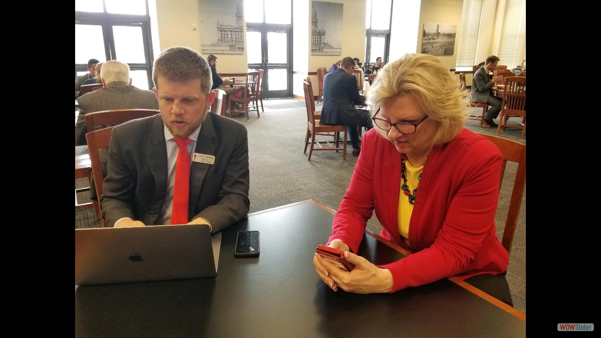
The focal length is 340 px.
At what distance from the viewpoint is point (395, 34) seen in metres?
11.0

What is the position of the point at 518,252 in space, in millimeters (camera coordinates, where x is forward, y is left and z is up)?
(2277, -1452, -558)

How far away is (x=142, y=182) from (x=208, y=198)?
10.1 inches

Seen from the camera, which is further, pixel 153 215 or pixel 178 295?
pixel 153 215

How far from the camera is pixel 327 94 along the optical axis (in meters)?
4.44

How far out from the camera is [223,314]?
74cm

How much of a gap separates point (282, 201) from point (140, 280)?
2322 mm

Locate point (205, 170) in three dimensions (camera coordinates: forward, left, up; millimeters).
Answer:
(1317, 364, -5)

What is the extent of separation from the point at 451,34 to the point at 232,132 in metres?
11.7

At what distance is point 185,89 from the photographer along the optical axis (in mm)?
1258

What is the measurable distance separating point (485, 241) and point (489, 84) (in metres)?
6.06

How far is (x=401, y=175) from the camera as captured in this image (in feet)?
3.84

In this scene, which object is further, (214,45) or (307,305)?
(214,45)

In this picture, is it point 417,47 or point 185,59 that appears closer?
point 185,59

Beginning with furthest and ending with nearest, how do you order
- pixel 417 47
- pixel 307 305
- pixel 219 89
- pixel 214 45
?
1. pixel 417 47
2. pixel 214 45
3. pixel 219 89
4. pixel 307 305

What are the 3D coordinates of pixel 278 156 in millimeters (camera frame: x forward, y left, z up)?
(4582, 299, 167)

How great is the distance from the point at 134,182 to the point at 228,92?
611 centimetres

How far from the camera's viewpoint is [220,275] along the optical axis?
880mm

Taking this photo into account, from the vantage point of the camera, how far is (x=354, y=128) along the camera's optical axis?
4688mm

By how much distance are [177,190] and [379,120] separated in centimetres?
77

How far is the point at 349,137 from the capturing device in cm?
541

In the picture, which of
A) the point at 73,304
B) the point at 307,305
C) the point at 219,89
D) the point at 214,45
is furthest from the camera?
the point at 214,45

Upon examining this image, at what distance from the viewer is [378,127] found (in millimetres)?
1135
